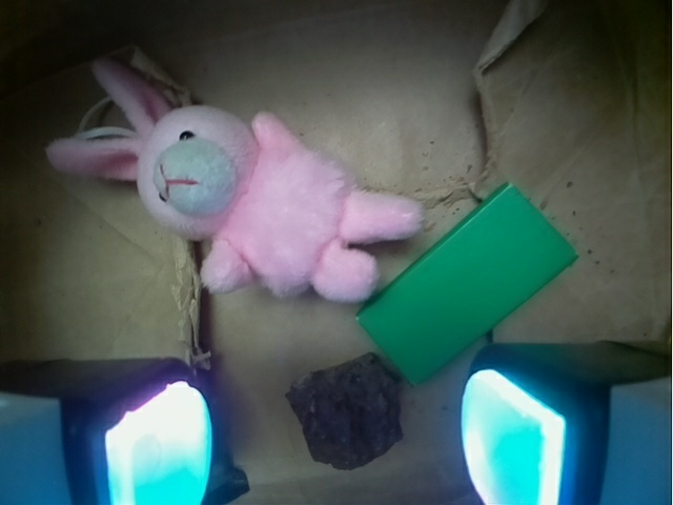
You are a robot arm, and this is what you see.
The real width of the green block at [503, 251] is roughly 1.1 inches.
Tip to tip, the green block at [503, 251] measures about 2.4 inches.
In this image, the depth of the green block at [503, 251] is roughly 3.8 inches.
